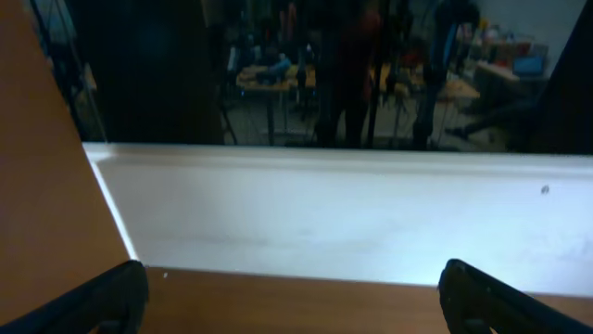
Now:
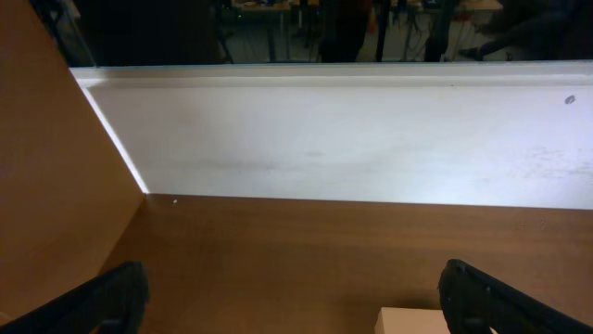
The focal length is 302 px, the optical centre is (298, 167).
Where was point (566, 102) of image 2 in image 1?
[542, 191]
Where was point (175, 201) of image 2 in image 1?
[165, 275]
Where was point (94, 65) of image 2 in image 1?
[106, 140]
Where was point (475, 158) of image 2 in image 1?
[464, 240]
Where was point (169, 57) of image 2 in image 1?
[176, 137]
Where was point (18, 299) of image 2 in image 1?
out of view
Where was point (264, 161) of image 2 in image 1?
[258, 237]
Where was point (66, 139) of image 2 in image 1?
[66, 210]
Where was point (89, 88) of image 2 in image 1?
[97, 162]
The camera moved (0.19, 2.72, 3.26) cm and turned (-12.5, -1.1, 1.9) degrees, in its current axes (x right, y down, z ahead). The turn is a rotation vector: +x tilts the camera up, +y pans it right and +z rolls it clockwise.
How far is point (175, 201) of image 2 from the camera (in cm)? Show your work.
In image 1: (165, 275)
Lens distortion: small
Corrected for the turn = (165, 275) rotated by (12.5, 1.1, -1.9) degrees = (181, 208)
Parallax in y = 208 - 201 = 7 px, too small to triangulate
Estimated depth ≈ 91.2 cm
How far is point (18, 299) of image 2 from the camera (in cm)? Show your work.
In image 1: out of view, so can't triangulate
Estimated depth ≈ 54.8 cm
